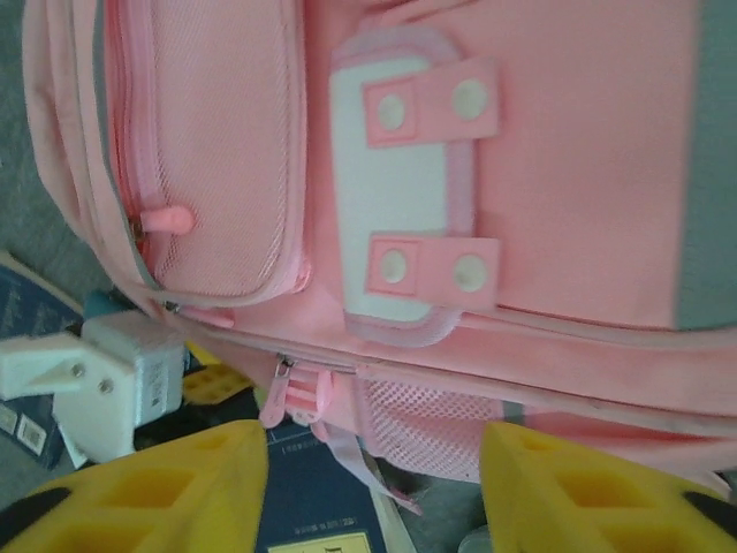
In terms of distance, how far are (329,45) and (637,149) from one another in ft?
0.387

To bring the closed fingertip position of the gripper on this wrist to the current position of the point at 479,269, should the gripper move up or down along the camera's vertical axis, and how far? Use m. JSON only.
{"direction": "up", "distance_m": 0.036}

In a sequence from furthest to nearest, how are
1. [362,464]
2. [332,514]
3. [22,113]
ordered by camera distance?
[22,113] > [332,514] > [362,464]

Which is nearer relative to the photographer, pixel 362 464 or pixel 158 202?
pixel 158 202

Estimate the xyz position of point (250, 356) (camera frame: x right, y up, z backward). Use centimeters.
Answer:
(-6.7, -4.6, -24.7)

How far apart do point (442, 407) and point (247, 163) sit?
0.140m

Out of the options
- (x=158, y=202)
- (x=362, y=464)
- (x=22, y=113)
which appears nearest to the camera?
(x=158, y=202)

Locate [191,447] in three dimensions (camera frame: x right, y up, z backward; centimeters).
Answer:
(-3.1, -3.0, -7.8)

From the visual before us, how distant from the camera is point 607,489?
71mm

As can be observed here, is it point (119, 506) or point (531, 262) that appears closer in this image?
point (119, 506)

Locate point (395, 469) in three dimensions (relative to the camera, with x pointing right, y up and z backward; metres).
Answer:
(0.015, -0.133, -0.304)

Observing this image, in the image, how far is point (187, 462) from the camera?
0.236 feet

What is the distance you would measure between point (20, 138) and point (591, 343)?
1.586ft

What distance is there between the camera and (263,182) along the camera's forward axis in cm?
18.7

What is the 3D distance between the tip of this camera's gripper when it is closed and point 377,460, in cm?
22.2

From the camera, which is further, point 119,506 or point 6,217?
point 6,217

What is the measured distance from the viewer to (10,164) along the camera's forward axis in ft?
1.341

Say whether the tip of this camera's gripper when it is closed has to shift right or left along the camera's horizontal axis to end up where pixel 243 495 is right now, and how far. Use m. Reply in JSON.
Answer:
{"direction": "left", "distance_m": 0.023}

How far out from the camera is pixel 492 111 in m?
0.148

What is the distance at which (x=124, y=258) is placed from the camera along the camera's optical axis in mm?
228

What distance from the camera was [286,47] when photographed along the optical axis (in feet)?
0.570

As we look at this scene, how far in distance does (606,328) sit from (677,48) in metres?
0.086

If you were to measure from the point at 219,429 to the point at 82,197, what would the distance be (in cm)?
21.6

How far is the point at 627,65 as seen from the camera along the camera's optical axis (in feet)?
0.442

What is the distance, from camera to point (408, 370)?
0.195 m

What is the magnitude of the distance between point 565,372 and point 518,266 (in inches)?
1.75

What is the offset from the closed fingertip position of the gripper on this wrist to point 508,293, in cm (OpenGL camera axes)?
(4.7, 2.8, -6.5)
